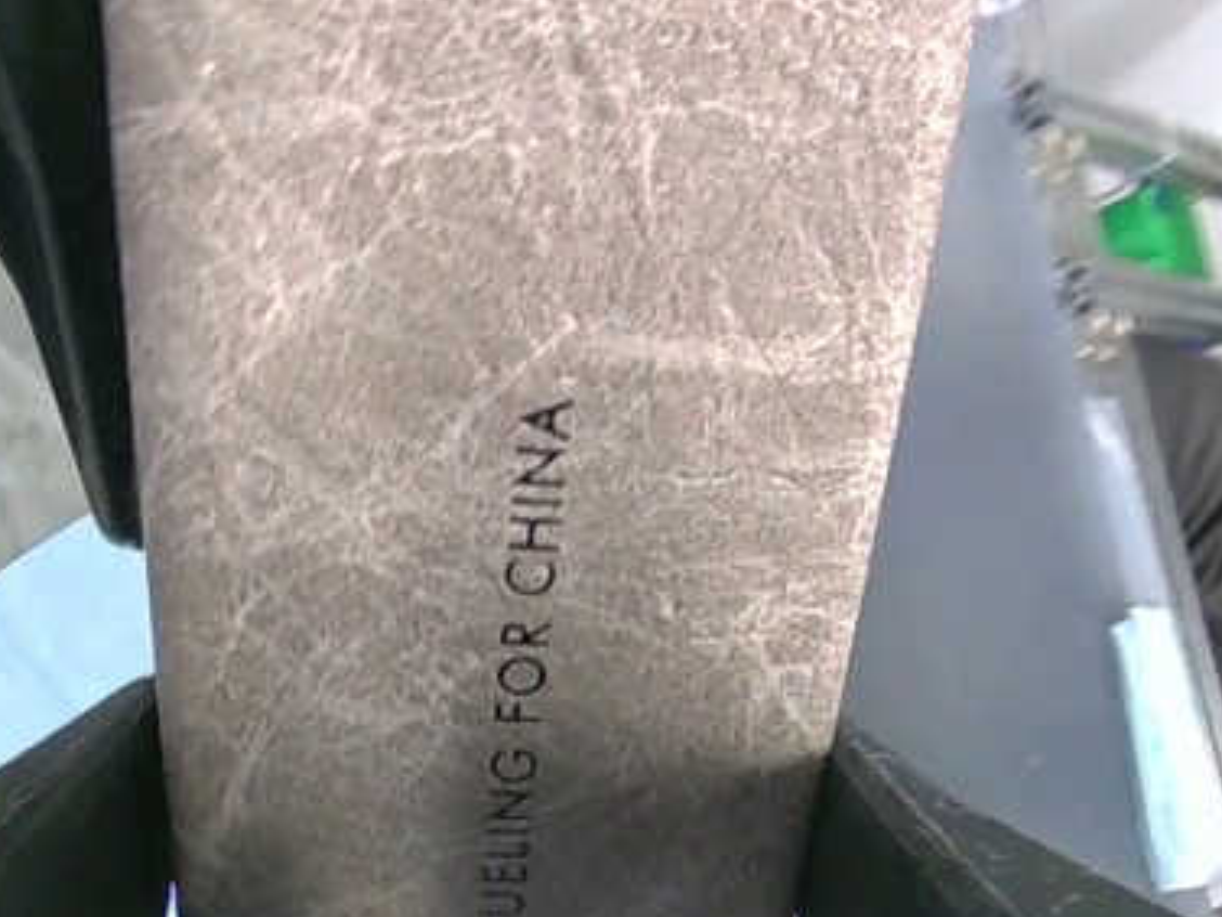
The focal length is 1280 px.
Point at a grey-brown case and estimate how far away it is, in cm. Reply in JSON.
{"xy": [534, 105], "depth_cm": 9.2}
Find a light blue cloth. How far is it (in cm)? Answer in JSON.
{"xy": [43, 642], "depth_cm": 34.5}
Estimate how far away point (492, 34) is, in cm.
8.9
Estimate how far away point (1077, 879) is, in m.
0.09
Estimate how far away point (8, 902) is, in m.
0.10
